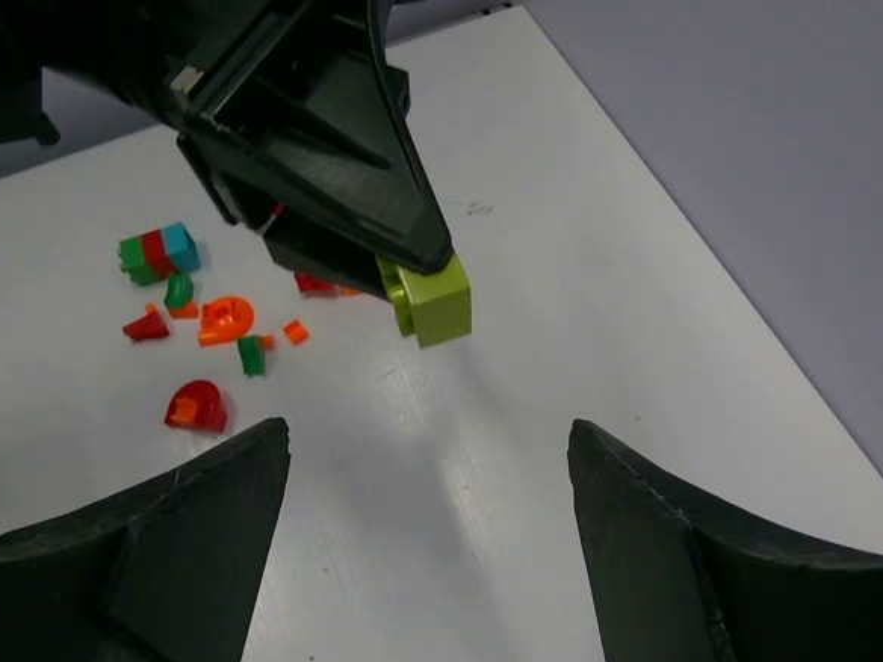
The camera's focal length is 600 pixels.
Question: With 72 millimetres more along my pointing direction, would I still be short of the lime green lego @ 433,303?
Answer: No.

